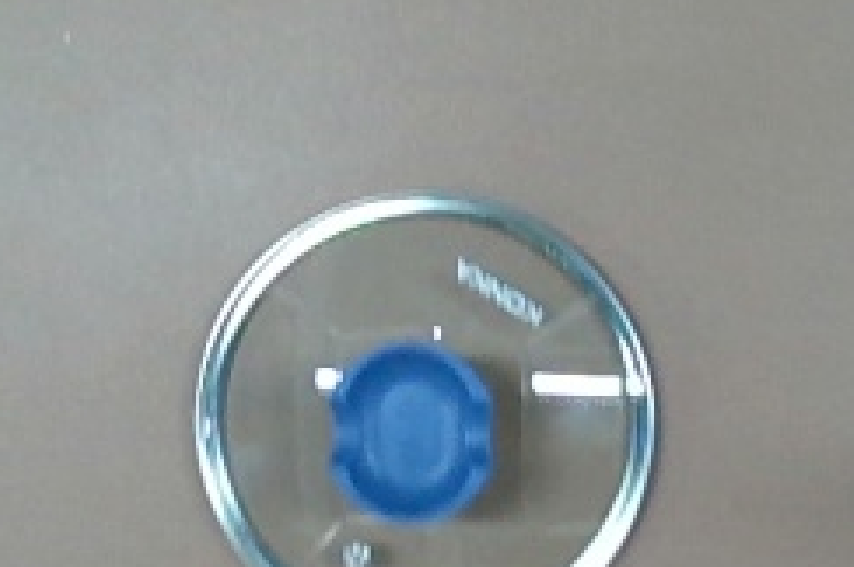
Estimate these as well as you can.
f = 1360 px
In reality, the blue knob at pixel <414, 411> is 5.3 centimetres wide.
